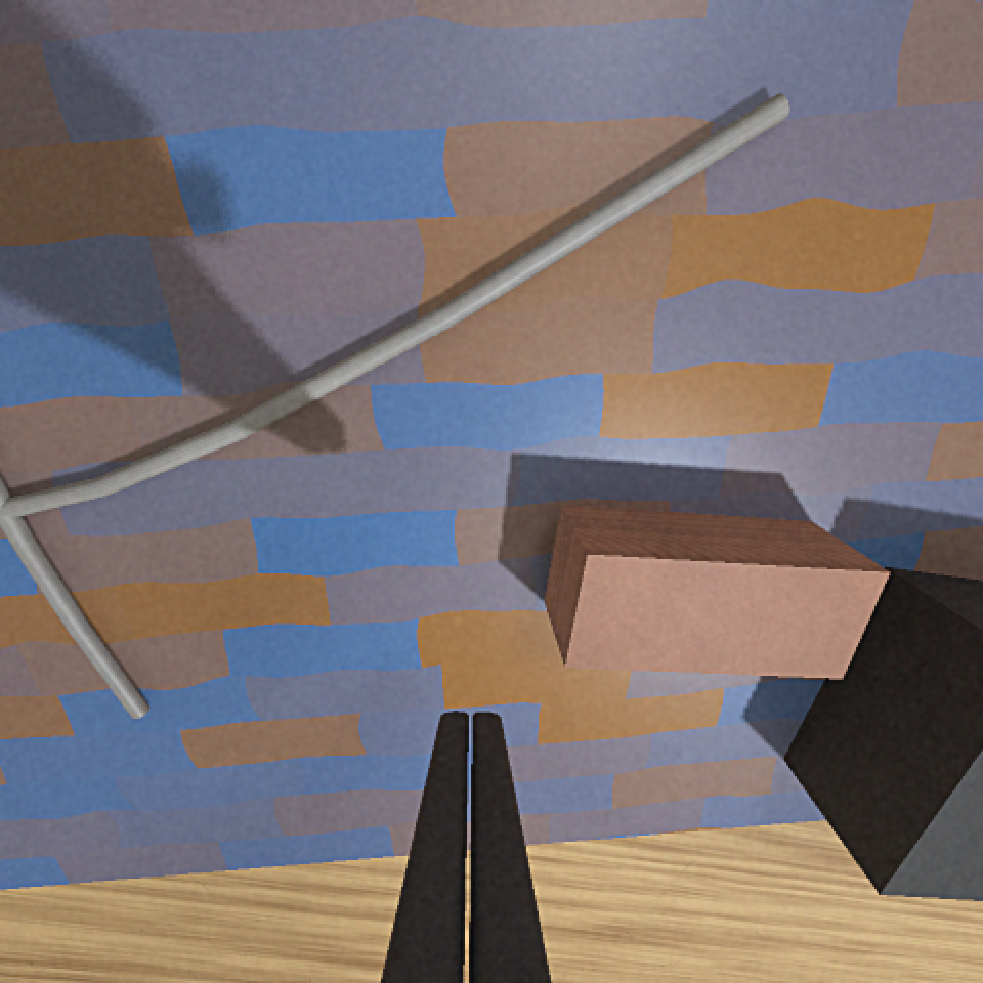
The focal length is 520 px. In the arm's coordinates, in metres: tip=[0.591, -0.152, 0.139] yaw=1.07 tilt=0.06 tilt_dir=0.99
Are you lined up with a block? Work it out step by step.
Block: at (707, 594)
Where the gripper would land: (459, 551)
Offset right in the picture ≈ 0.070 m
Offset up in the picture ≈ 0.004 m
Picture right, in the arm's axes = (cos(yaw), sin(yaw)) = (cos(1.07), sin(1.07)) = (0.480, 0.877)
Picture up, in the arm's axes = (-sin(yaw), cos(yaw)) = (-0.877, 0.480)
Move = offset right * picture right + offset up * picture up = 0.070 * (0.480, 0.877) + 0.004 * (-0.877, 0.480) = (0.030, 0.063) m
New position = tip + move = (0.591, -0.152) + (0.030, 0.063) = (0.621, -0.089) m
Distance to move = sqrt(0.030^2 + 0.063^2) = 0.070 m
Lined up (within 0.02 m)? 0.070 >= 0.02, so no
